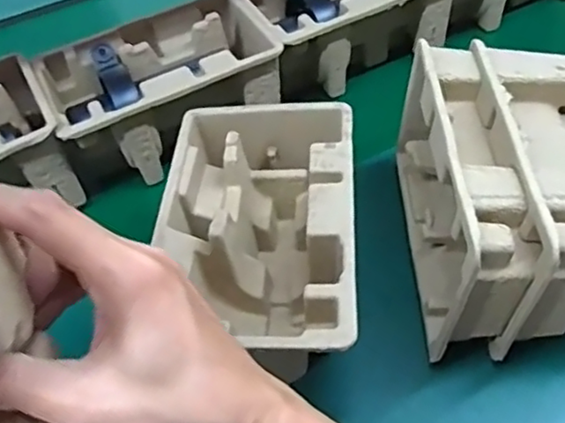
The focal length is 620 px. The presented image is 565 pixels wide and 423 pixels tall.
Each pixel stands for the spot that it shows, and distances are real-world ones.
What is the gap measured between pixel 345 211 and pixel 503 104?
0.14 metres

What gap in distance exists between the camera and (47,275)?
25.8cm

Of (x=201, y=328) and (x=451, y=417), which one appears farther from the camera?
(x=451, y=417)

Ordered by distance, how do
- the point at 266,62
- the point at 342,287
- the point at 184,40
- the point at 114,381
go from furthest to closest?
the point at 184,40, the point at 266,62, the point at 342,287, the point at 114,381

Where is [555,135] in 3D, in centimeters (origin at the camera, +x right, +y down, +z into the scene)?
(21.3, -6.0, 47.3)

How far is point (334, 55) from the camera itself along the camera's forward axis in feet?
2.14

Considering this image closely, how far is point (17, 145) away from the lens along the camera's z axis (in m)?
0.54

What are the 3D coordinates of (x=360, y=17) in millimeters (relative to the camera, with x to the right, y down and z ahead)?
(81, -201, 624)

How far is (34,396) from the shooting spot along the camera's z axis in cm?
22.6

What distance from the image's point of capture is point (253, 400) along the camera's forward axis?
0.783 ft

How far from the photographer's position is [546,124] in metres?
0.48

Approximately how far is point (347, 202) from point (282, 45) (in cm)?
21.4

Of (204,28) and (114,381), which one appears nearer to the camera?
(114,381)

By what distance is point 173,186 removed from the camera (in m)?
0.48

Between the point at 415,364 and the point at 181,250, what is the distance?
199 mm

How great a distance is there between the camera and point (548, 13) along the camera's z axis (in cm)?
77.2

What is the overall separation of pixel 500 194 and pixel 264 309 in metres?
0.21

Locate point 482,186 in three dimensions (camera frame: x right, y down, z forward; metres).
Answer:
(0.133, -0.017, 0.407)

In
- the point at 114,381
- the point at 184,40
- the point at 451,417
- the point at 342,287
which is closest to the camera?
the point at 114,381

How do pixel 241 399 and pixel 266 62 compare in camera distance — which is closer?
pixel 241 399

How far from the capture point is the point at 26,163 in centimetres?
55.8

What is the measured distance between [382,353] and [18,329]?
33.1 centimetres

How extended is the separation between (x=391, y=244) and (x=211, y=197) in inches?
6.78
